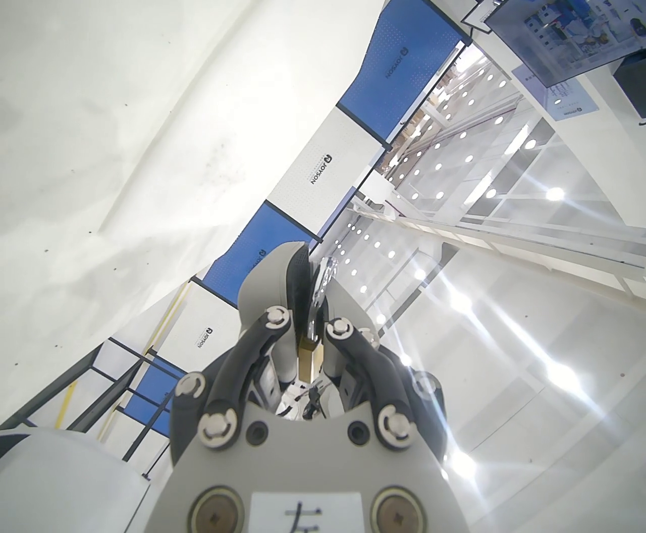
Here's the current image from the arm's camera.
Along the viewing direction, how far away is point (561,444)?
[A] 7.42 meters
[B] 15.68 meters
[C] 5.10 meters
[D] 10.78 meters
[C] 5.10 meters

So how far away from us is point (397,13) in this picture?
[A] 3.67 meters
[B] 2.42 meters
[B] 2.42 meters

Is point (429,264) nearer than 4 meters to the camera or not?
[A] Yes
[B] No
[B] No

